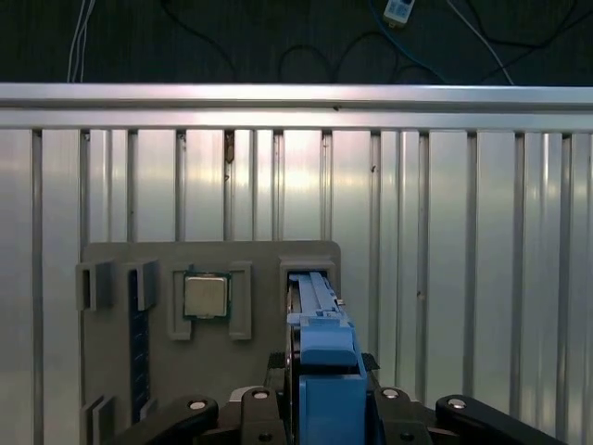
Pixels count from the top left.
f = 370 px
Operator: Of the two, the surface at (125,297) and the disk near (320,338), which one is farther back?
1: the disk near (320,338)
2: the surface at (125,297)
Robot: 2
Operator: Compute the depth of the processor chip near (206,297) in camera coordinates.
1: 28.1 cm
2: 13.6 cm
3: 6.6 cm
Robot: 1
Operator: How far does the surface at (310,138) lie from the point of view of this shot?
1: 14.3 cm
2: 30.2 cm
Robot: 2
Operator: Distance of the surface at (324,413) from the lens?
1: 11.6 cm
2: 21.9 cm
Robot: 1
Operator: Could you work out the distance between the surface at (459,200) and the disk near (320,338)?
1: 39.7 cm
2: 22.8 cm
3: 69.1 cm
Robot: 2
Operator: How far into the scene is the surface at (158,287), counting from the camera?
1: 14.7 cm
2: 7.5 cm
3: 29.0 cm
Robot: 3
